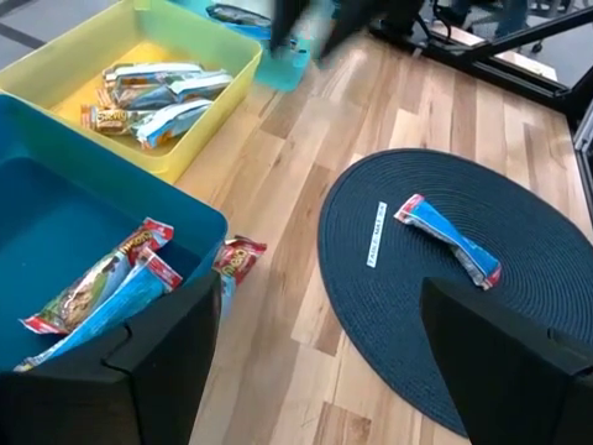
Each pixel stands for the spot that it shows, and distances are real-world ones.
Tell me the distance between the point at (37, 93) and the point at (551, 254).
~632mm.
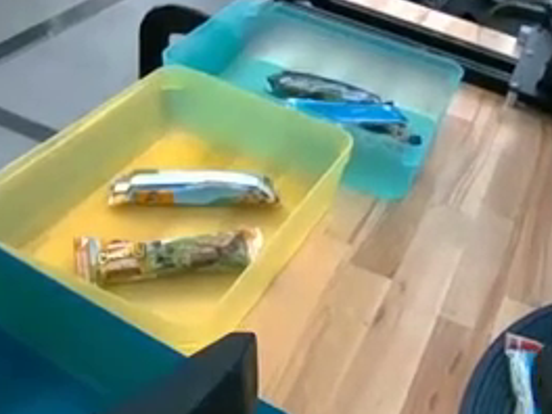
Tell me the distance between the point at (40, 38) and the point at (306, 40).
~1971mm.
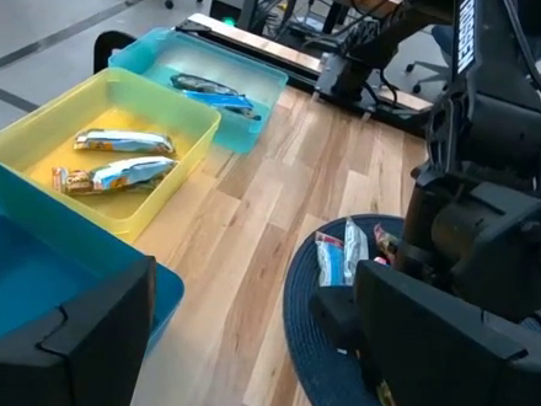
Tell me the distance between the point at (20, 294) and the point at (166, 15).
~3110mm.
